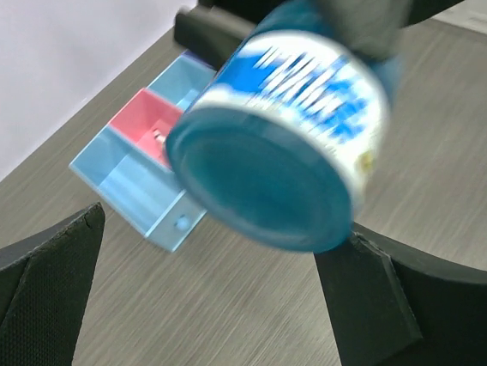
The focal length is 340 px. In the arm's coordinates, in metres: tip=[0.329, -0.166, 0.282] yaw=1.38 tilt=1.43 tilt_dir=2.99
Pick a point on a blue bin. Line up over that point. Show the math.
Blue bin: at (183, 80)
Spot straight below the gripper: (210, 211)
Offset right in the image ≈ -0.104 m
Offset up in the image ≈ 0.332 m
Image right, in the arm's axes = (cos(yaw), sin(yaw)) = (cos(1.38), sin(1.38)) = (0.190, 0.982)
Image up, in the arm's axes = (-sin(yaw), cos(yaw)) = (-0.982, 0.190)
Move = offset right * image right + offset up * image up = -0.104 * (0.190, 0.982) + 0.332 * (-0.982, 0.190) = (-0.346, -0.039) m
Goal = tip + move = (0.329, -0.166) + (-0.346, -0.039) = (-0.017, -0.205) m
Distance to move = sqrt((-0.346)^2 + (-0.039)^2) = 0.348 m
Already lined up (within 0.02 m)? 0.348 >= 0.02, so no
